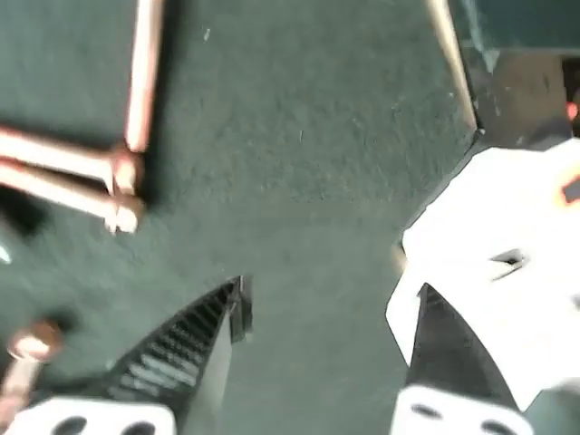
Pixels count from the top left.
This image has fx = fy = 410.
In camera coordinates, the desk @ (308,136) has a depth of 0.183 m.
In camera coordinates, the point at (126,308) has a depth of 0.218 m.
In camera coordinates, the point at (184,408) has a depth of 0.078 m.
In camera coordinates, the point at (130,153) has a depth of 0.180 m.
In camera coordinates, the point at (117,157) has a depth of 0.178 m.
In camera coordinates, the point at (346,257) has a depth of 0.212 m.
